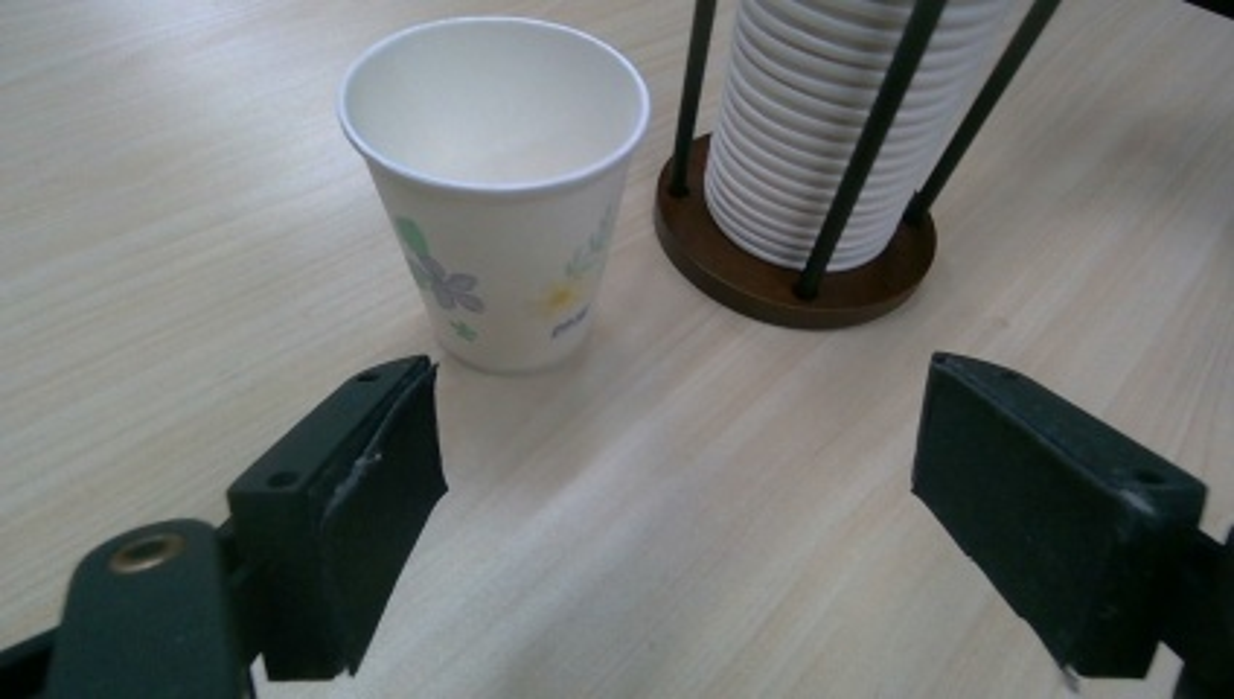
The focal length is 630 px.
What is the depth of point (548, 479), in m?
0.179
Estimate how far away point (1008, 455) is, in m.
0.077
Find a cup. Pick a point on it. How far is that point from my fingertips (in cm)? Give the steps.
Where the fingertips would meet: at (671, 391), depth ≈ 11.4 cm
Cup: at (496, 109), depth ≈ 18.3 cm
Ahead = object depth - fingertip depth = 18.3 - 11.4 = 6.9 cm
Right of the fingertips ≈ -4.5 cm
Down from the fingertips ≈ -7.7 cm
Total distance = √(ahead² + right² + down²) = √(6.9² + (-4.5)² + (-7.7)²) = 11.3 cm
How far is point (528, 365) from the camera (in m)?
0.195
